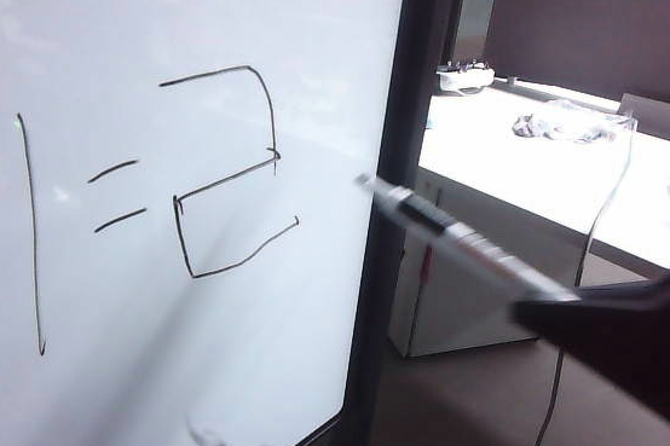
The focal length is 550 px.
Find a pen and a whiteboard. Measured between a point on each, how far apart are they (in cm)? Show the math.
Pen: pixel (410, 210), depth ≈ 29.0 cm
Whiteboard: pixel (50, 54), depth ≈ 23.5 cm
Difference across the image ≈ 17.7 cm
Depth difference = 29.0 - 23.5 = 5.5 cm
Total distance = √(difference across the image² + depth difference²) = √(17.7² + 5.5²) = 18.5 cm
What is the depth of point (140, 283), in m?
0.319
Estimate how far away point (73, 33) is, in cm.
23.8
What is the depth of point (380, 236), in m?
0.477
